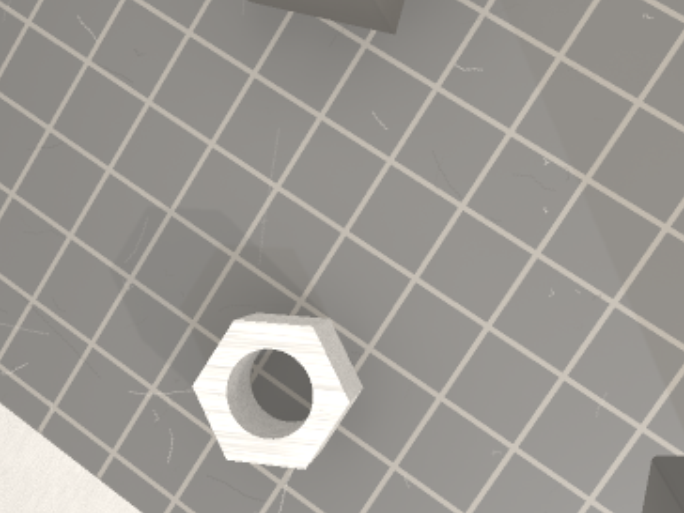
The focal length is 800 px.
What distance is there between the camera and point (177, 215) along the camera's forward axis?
244 mm

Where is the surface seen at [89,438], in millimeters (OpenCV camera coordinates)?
(-79, 57, 252)

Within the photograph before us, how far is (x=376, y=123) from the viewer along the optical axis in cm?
23.0

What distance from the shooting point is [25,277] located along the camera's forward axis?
255mm

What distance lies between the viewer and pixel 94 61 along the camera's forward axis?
0.248m

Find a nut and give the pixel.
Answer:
(239,403)

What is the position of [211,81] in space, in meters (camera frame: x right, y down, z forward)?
(-0.039, -0.053, 0.240)

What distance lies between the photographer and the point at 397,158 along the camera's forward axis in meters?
0.229

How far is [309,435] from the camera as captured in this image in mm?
216

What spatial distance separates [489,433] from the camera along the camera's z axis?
8.90 inches

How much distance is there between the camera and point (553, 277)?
22.1 cm
